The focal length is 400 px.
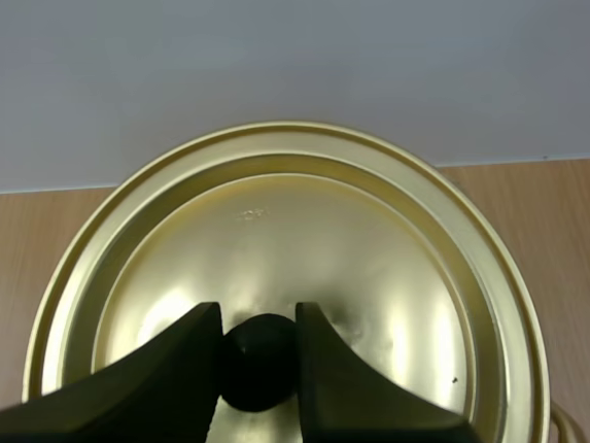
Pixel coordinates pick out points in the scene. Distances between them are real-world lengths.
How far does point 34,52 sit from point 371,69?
146 millimetres

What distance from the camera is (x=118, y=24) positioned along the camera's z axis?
0.15 meters

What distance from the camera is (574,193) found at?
0.26 m

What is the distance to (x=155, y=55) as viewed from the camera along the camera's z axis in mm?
171

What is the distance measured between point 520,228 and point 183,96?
21.8 centimetres

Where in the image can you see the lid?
(305,239)

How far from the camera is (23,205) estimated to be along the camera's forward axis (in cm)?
29.0

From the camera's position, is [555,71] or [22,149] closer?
[555,71]

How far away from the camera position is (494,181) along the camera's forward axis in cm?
26.6

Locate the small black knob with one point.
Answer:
(258,363)

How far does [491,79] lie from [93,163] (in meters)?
0.24

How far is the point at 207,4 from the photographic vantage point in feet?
0.48

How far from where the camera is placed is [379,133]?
0.24m

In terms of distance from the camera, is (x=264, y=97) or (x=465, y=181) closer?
(x=264, y=97)

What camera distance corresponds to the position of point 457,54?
0.583ft

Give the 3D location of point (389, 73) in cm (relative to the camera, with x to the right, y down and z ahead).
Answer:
(4.5, -7.0, 18.9)

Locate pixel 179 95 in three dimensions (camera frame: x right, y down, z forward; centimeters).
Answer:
(-5.7, -6.2, 19.8)

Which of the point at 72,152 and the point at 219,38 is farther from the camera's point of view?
the point at 72,152

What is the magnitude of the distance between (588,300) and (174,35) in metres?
0.27
